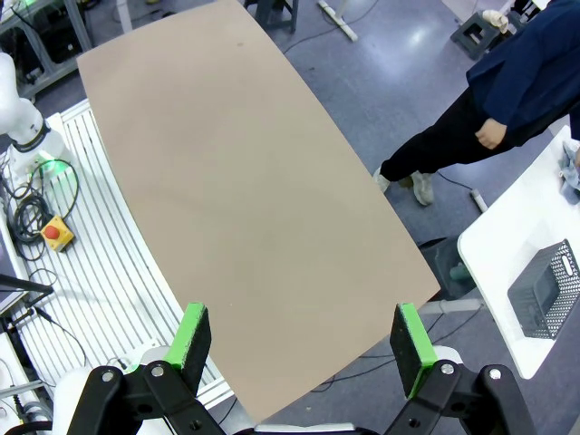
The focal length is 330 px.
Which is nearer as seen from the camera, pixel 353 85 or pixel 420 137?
pixel 420 137

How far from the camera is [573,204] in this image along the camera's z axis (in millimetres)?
1075

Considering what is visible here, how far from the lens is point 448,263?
138.4 centimetres

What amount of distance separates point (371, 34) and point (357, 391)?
8.284 ft

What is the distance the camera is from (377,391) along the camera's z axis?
1589 millimetres

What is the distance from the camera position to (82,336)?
75.3 centimetres

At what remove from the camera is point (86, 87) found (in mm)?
794

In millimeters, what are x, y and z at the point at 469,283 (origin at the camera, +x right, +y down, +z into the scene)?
(830, 271, 1360)

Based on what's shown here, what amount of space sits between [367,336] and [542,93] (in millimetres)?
908

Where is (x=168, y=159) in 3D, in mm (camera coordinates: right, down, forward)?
(-314, -165, 787)

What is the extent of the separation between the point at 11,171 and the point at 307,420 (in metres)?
1.71

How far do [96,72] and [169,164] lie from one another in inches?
17.10

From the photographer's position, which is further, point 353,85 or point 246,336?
point 353,85

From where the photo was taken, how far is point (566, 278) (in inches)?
37.56

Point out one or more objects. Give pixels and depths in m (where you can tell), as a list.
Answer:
- red stop button (55, 234): 0.735 m
- dark grey mesh basket (547, 291)

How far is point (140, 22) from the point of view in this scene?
1952mm

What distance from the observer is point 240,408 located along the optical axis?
1.42 metres

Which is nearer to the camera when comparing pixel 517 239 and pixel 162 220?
pixel 162 220
